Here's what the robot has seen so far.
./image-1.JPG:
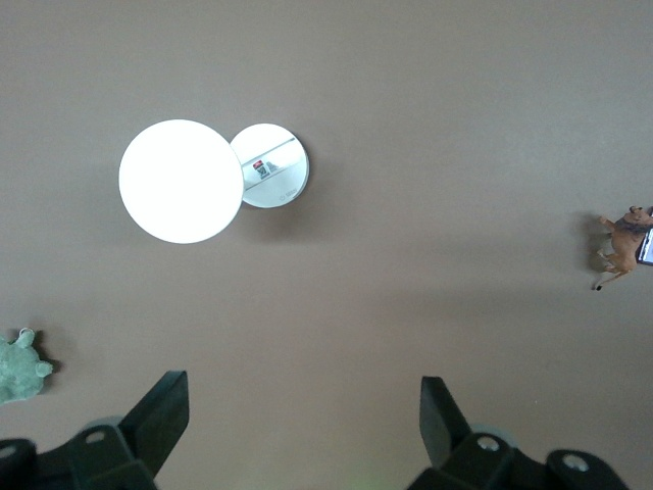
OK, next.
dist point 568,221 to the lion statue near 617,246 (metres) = 0.07
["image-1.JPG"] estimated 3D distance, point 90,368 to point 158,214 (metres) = 0.42
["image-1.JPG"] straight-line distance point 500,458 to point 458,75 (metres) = 0.57
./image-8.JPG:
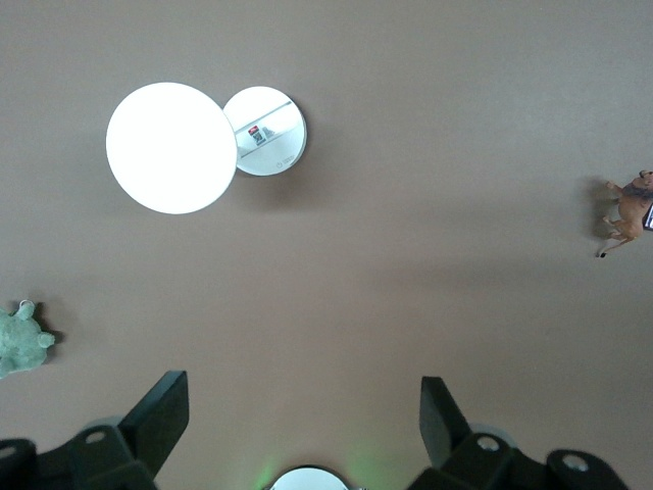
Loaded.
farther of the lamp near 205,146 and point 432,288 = point 432,288
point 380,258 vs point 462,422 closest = point 462,422
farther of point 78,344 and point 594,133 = point 78,344
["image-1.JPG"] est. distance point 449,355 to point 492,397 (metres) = 0.10
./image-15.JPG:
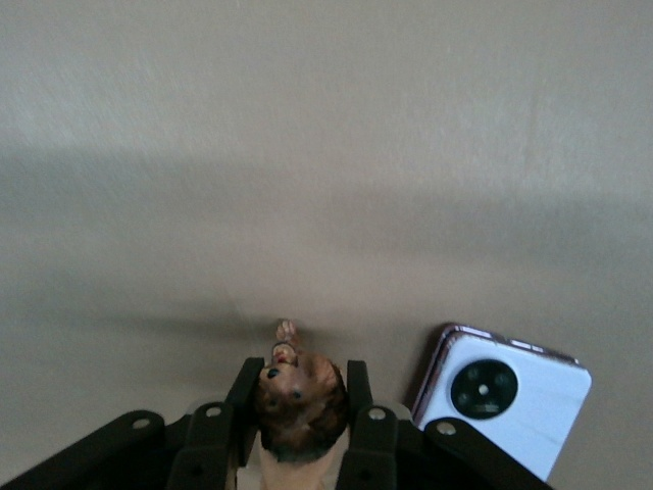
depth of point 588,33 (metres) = 0.16
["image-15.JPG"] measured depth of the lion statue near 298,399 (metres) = 0.12
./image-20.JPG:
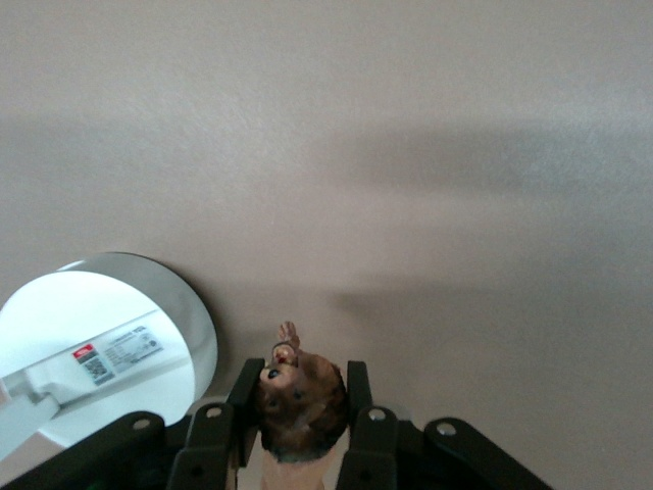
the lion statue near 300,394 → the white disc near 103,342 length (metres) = 0.16
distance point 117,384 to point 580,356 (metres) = 0.27
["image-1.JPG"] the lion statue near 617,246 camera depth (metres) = 0.54
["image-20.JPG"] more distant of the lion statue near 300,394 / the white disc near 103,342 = white disc
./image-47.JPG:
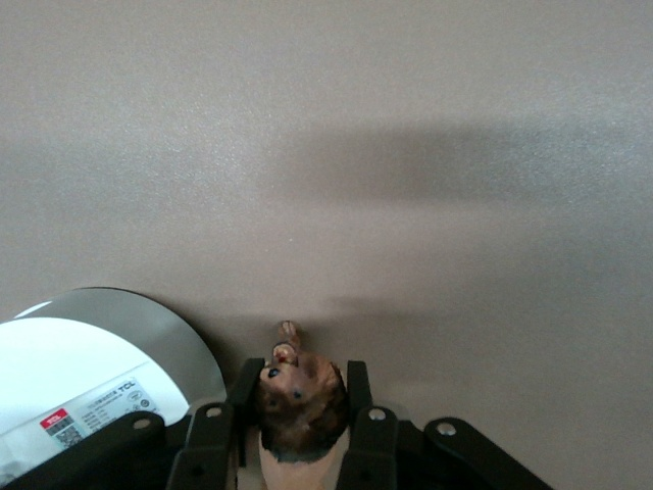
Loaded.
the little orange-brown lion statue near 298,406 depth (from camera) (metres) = 0.12
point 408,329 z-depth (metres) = 0.18
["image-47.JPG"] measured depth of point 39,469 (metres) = 0.09
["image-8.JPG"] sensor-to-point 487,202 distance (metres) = 0.58
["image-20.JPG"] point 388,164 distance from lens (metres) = 0.21
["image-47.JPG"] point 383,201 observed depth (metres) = 0.17
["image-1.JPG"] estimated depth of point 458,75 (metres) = 0.56
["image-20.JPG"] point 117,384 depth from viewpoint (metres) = 0.23
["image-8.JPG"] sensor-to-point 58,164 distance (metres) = 0.59
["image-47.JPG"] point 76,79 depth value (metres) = 0.17
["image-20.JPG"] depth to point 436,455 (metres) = 0.10
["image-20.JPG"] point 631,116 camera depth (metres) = 0.20
